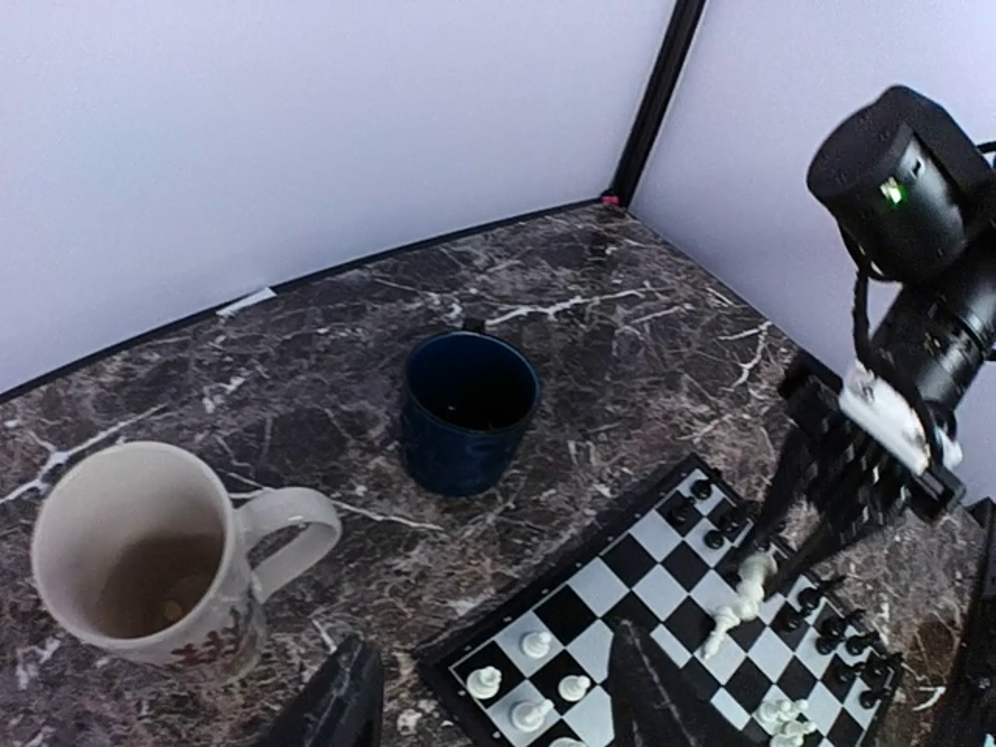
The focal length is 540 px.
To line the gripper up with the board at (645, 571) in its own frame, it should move 10.6 centimetres to the right and 17.4 centimetres down.
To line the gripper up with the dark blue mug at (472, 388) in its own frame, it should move 1.3 centimetres to the left and 8.1 centimetres down.
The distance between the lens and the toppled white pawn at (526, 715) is 25.9 centimetres.
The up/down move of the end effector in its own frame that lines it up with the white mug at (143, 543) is 8.7 centimetres down.
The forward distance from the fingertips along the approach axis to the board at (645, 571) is 19.4 centimetres.
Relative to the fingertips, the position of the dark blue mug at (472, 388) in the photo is higher.
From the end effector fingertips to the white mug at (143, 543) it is 23.0 centimetres.
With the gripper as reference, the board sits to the right.
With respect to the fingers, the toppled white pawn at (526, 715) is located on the right.
